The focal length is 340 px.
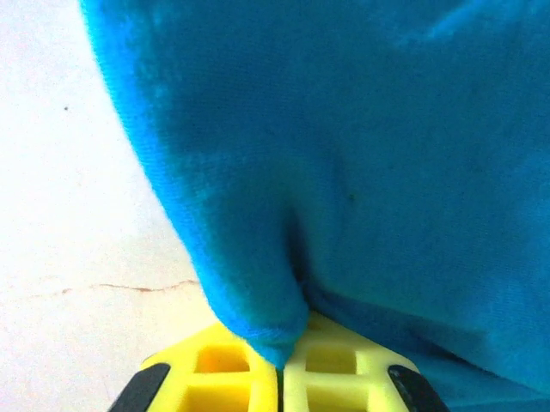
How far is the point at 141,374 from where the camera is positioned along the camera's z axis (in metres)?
0.060

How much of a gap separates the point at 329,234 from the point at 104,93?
0.206ft

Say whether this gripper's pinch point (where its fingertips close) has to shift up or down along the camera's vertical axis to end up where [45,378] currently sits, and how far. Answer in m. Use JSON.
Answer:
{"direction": "down", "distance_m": 0.021}

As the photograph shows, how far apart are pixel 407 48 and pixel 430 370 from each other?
0.082m

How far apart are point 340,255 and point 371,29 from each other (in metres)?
0.050

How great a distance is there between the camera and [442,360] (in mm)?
94

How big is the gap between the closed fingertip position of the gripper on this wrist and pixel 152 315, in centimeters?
3.7

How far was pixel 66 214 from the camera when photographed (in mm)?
89

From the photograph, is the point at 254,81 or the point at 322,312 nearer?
the point at 254,81

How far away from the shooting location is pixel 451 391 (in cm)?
9.2

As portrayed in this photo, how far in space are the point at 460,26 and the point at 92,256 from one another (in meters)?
0.106

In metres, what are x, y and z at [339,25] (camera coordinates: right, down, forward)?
(0.013, -0.037, 0.068)

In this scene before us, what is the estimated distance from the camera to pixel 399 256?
8.4 cm

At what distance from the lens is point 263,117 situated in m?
0.064

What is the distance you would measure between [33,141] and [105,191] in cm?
2.1

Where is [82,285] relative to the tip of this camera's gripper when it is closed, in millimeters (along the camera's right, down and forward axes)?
(-56, -11, 2)

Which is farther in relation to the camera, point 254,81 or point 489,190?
point 489,190

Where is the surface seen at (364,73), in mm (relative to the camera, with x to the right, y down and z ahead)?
(20, -29, 72)

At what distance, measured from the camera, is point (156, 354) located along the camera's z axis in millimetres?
67

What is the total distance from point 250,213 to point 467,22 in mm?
61

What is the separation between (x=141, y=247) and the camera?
0.091 metres

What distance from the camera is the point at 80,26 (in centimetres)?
7.6

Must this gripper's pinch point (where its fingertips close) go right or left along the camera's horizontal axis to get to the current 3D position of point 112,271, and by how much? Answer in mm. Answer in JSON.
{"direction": "left", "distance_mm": 46}

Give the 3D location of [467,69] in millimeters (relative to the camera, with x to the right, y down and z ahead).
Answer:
(43, -30, 74)
